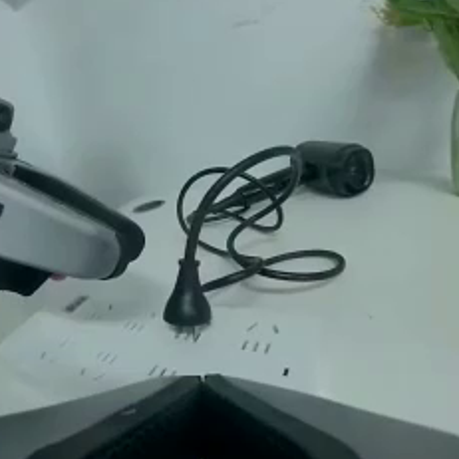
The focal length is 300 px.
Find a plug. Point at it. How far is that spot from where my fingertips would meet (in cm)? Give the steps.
Where the fingertips would meet: at (191, 370), depth ≈ 10.7 cm
Plug: at (189, 308), depth ≈ 16.6 cm
Forward = object depth − fingertip depth = 16.6 − 10.7 = 5.9 cm
Right of the fingertips ≈ -0.4 cm
Down from the fingertips ≈ -0.8 cm
Total distance = √(forward² + right² + down²) = √(5.9² + (-0.4)² + (-0.8)²) = 6.0 cm
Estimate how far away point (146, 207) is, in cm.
58.9
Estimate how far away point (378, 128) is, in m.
0.434
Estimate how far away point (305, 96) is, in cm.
46.6
